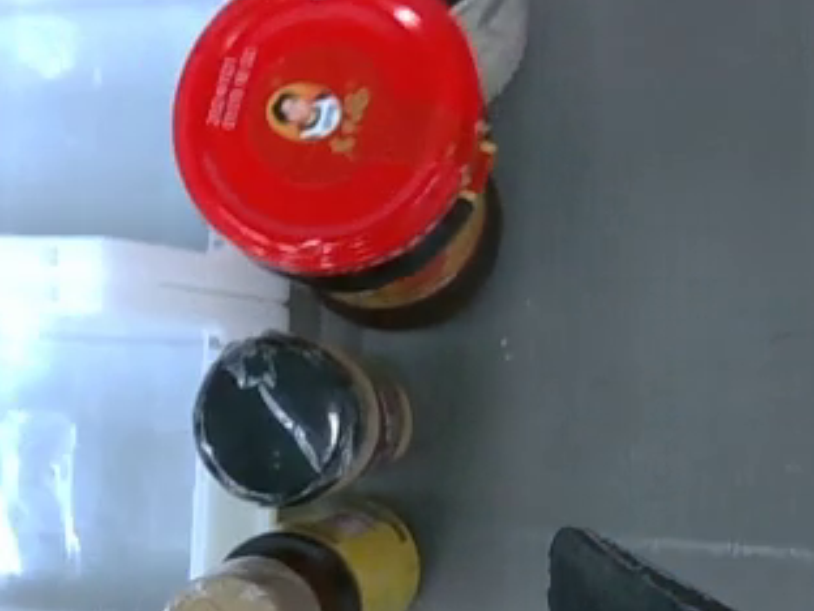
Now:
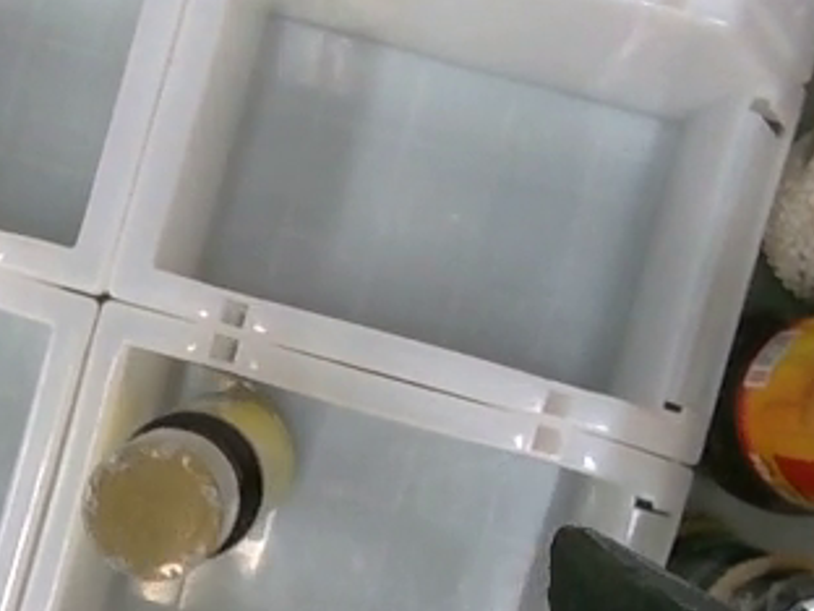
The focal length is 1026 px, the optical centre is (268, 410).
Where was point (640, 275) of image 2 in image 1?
hidden
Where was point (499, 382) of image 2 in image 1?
[0, 251]
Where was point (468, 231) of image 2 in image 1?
[84, 150]
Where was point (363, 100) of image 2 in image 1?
out of view
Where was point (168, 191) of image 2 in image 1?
out of view
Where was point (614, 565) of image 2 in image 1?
on the gripper
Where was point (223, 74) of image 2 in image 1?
out of view
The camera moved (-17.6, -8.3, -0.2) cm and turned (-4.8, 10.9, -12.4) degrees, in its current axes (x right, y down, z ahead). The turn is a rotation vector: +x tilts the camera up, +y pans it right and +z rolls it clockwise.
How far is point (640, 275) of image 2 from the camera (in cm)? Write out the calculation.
In image 1: hidden, so can't triangulate
Estimated depth ≈ 34.1 cm
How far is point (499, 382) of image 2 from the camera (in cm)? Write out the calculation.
In image 1: (0, 251)
Lens distortion: small
Corrected for the turn = (0, 251) rotated by (4.8, -10.9, 12.4) degrees = (-173, 66)
Disparity in x = -173 - 499 = -672 px
Pixels from centre = -173 - 268 = -441 px
Depth = (focal length × move right - pixels from centre × move ahead) / disparity = (1026 × (-17.6) - (-441) × (-0.2)) / (-672) = (-18057.6 - 88.2) / (-672) = -18145.8 / (-672) = 27.0 cm
